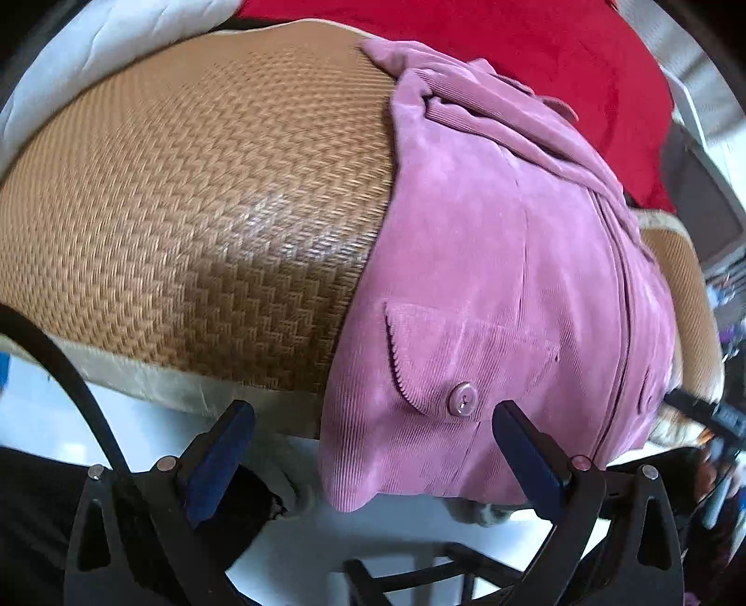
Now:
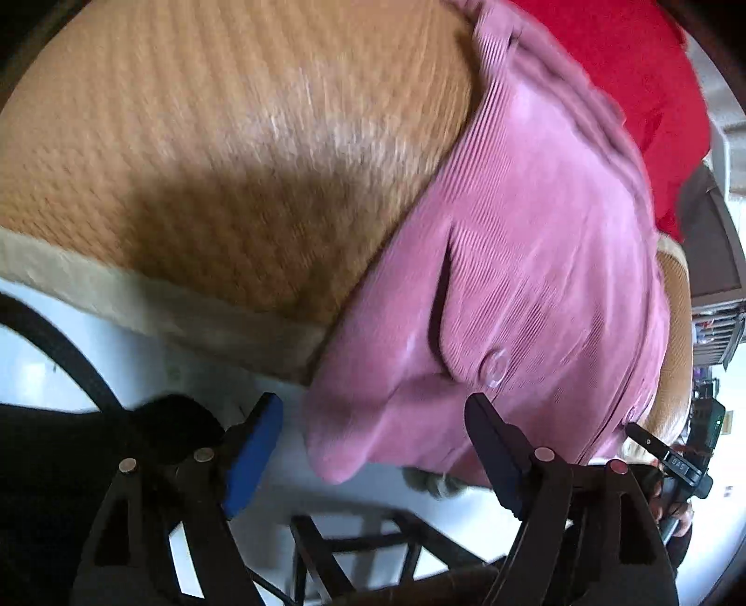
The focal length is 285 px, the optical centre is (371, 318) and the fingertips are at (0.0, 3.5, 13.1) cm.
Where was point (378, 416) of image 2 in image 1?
[371, 453]
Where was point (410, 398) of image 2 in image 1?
[399, 435]
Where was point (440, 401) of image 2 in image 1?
[426, 434]
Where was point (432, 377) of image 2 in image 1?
[411, 417]
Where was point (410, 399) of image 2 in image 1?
[399, 436]
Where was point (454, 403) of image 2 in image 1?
[440, 434]
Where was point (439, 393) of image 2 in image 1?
[422, 428]
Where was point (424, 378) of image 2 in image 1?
[404, 418]
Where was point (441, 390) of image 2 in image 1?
[422, 425]
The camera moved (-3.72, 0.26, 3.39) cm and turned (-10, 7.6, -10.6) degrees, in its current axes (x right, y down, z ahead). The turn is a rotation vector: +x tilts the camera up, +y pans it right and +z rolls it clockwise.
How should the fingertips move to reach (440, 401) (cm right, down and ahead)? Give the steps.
Match in image 1: (426, 434)
Lens distortion: small
Without the rotation = (426, 434) rotated by (10, -7.6, 10.6) degrees = (369, 383)
Disparity in x = 369 - 440 = -71 px
Pixels from centre = 369 - 371 = -2 px
Depth = (focal length × move right - pixels from centre × move ahead) / disparity = (285 × (-3.72) - (-2) × 3.39) / (-71) = (-1060.2 - (-6.78)) / (-71) = -1053.42 / (-71) = 14.8 cm
Right of the camera ≈ 3.8 cm
Down from the camera ≈ 4.5 cm
From the fingertips = (right, down, depth) - fingertips = (3.8, 4.5, 14.8) - (0.0, 3.5, 13.1) = (3.8, 1.0, 1.7) cm
Would the fingertips close on that exact spot? maybe
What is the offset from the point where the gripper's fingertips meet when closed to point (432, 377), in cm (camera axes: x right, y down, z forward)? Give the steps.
Match in image 1: (411, 417)
Lens distortion: small
Without the rotation = (411, 417) rotated by (10, -7.6, 10.6) degrees = (359, 366)
Disparity in x = 359 - 432 = -73 px
Pixels from centre = 359 - 371 = -12 px
Depth = (focal length × move right - pixels from centre × move ahead) / disparity = (285 × (-3.72) - (-12) × 3.39) / (-73) = (-1060.2 - (-40.68)) / (-73) = -1019.52 / (-73) = 14.0 cm
Right of the camera = (x - centre x) × depth / focal length = (432 - 371) × 14.0 / 285 = 3.0 cm
Down from the camera = (y - centre y) × depth / focal length = (377 - 318) × 14.0 / 285 = 2.9 cm
From the fingertips = (right, down, depth) - fingertips = (3.0, 2.9, 14.0) - (0.0, 3.5, 13.1) = (3.0, -0.6, 0.9) cm
Would the fingertips close on that exact spot? maybe
